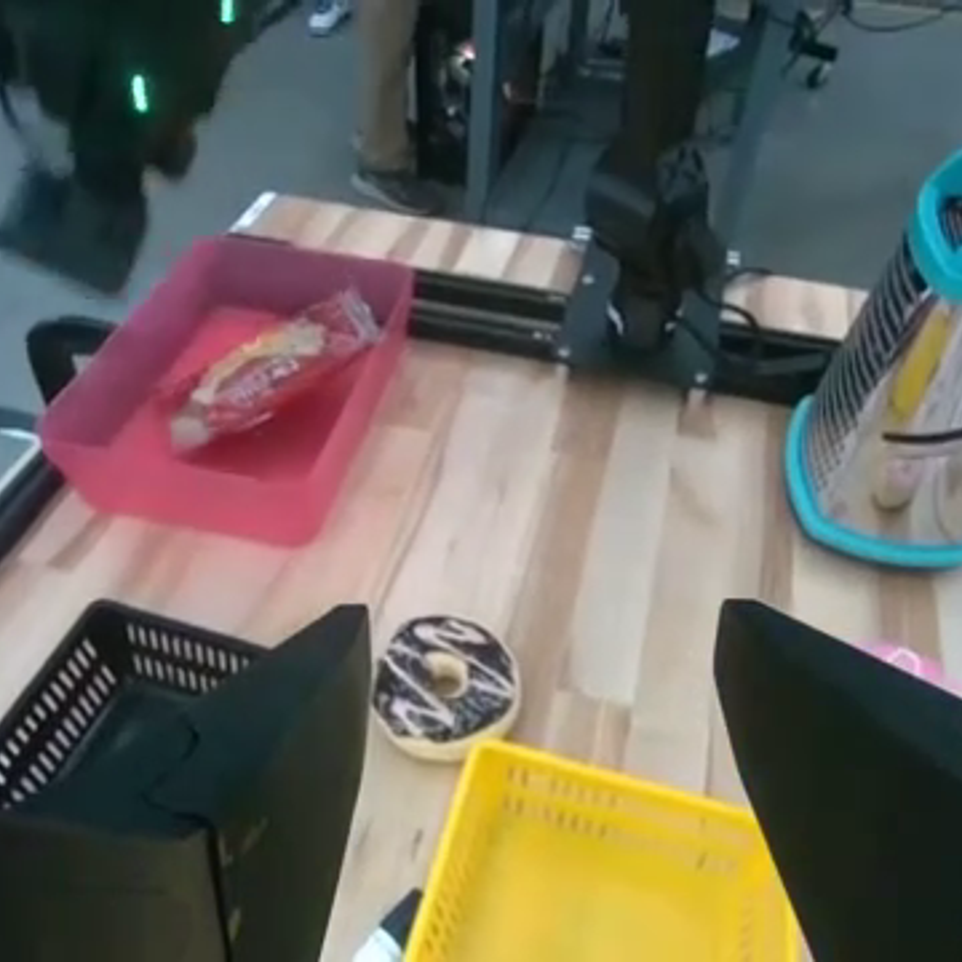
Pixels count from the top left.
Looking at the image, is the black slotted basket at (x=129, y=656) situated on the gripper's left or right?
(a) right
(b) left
(b) left
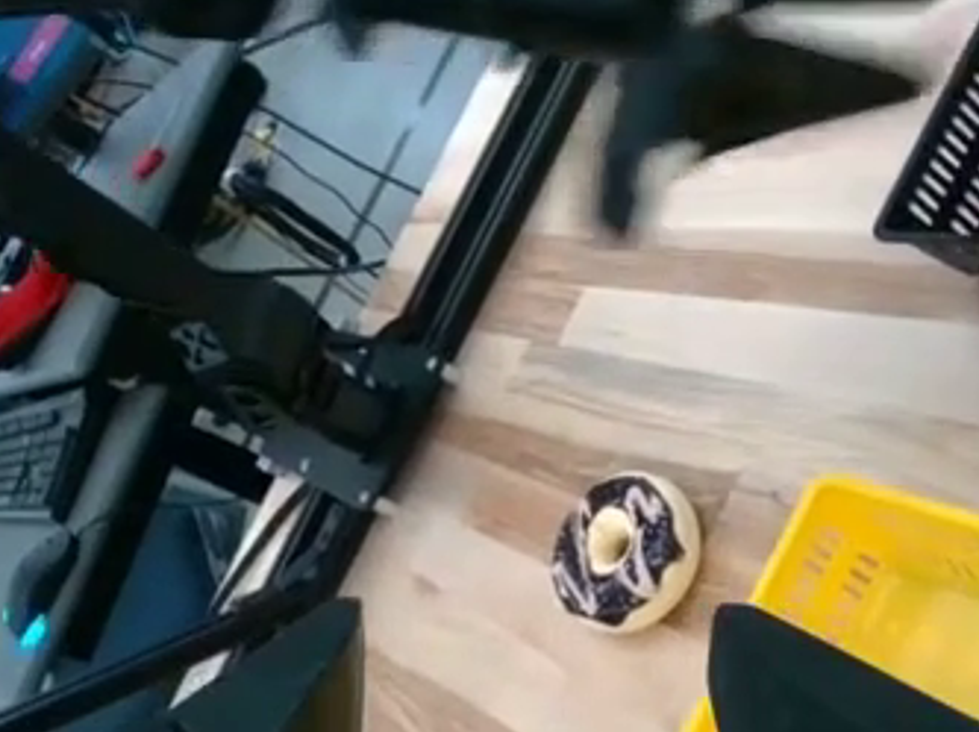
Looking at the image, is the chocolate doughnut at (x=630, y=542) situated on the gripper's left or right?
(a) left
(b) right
(b) right
